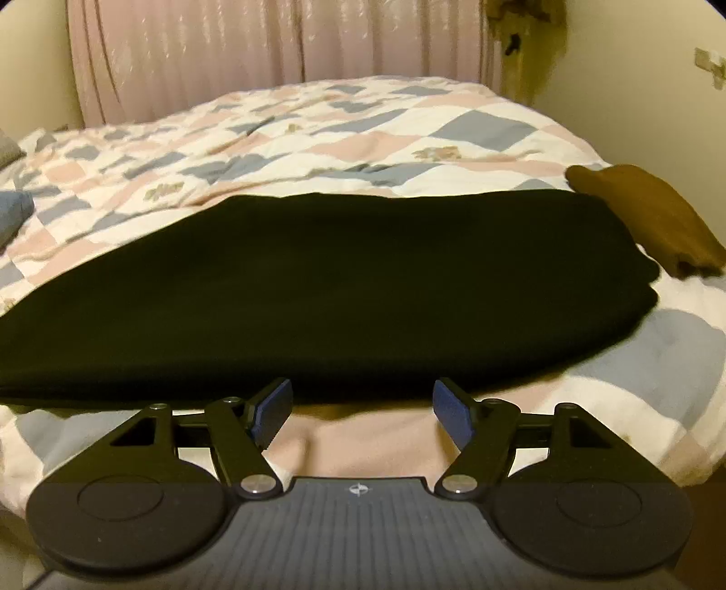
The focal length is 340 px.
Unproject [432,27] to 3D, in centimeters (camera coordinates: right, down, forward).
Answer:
(39.0, -157.0, 136.7)

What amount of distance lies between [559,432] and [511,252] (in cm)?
21.5

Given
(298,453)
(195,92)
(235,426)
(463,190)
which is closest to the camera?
(235,426)

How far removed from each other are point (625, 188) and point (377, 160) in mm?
400

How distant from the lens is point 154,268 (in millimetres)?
270

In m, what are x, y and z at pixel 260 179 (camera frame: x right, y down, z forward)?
(-0.155, -0.199, 0.474)

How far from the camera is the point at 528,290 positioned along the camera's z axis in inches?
8.85

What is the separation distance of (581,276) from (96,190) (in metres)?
0.881

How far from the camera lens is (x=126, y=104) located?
1.385m

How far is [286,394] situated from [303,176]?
0.417 m

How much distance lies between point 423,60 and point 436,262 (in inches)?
73.68

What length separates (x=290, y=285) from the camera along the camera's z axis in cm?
24.6

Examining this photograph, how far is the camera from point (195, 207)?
441 millimetres

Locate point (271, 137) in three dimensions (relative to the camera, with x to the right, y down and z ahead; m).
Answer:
(-0.194, -0.368, 0.638)

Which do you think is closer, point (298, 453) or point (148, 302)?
point (298, 453)

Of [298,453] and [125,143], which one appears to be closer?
[298,453]

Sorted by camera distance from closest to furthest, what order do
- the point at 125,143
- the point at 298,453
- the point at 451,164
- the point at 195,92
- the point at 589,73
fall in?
the point at 298,453 < the point at 451,164 < the point at 125,143 < the point at 589,73 < the point at 195,92

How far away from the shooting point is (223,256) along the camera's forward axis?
0.911ft

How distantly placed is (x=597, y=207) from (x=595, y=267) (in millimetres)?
109

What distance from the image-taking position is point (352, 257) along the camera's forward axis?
10.51 inches

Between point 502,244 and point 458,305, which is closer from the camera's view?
point 458,305

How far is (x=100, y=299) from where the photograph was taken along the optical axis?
0.812ft

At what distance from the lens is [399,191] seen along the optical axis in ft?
1.387
